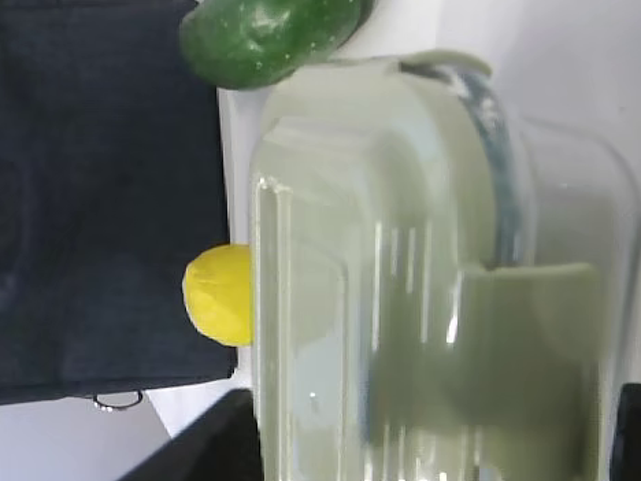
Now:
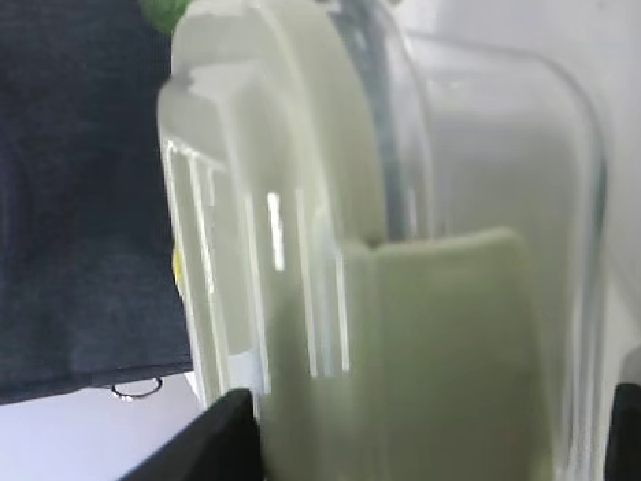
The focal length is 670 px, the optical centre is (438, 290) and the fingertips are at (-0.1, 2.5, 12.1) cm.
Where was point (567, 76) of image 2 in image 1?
[617, 154]
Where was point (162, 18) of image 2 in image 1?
[208, 64]
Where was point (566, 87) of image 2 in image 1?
[615, 162]
